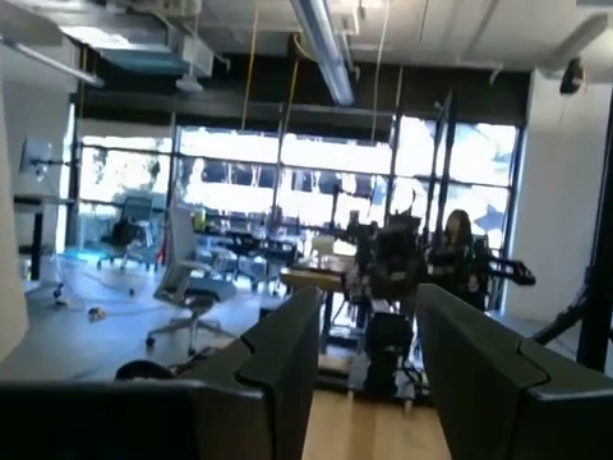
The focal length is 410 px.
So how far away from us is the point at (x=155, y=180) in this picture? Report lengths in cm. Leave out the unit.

501

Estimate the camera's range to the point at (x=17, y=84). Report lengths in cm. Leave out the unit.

445

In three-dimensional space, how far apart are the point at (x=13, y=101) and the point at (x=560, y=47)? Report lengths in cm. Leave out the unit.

549

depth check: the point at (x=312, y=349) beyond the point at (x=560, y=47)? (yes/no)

no

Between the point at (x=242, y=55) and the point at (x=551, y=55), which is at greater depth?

point at (x=242, y=55)

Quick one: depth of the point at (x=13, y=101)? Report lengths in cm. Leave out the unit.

440

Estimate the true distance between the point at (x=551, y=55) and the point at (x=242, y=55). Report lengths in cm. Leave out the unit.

335

